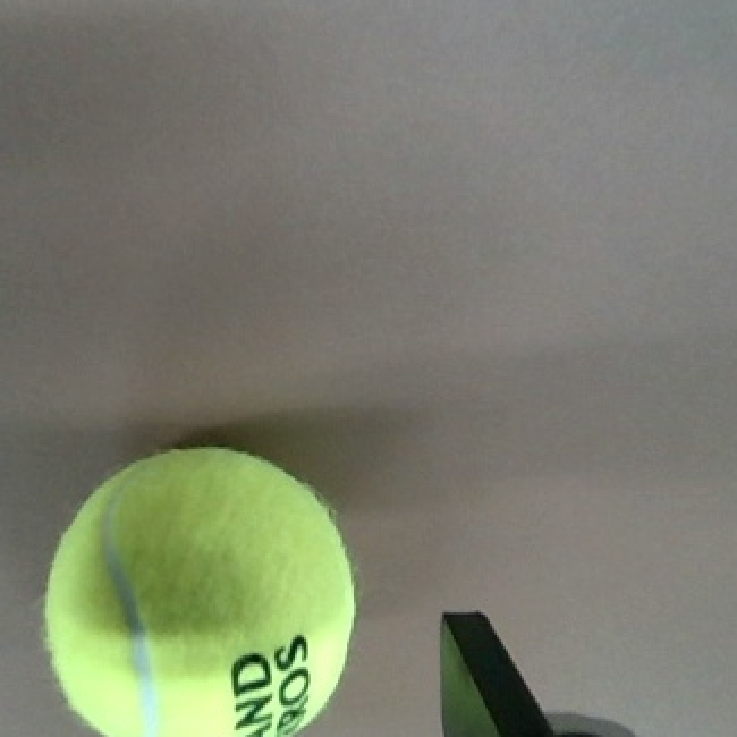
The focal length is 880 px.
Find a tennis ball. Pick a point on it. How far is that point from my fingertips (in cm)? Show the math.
Where the fingertips would meet: pixel (183, 631), depth ≈ 16.4 cm
Tennis ball: pixel (198, 602), depth ≈ 16.1 cm
Forward = object depth − fingertip depth = 16.1 − 16.4 = -0.3 cm
Right of the fingertips ≈ 0.3 cm
Down from the fingertips ≈ -0.7 cm
Distance = √(forward² + right² + down²) = √((-0.3)² + 0.3² + (-0.7)²) = 0.8 cm
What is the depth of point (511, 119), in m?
0.185
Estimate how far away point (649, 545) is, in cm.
22.9
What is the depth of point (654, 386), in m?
0.210
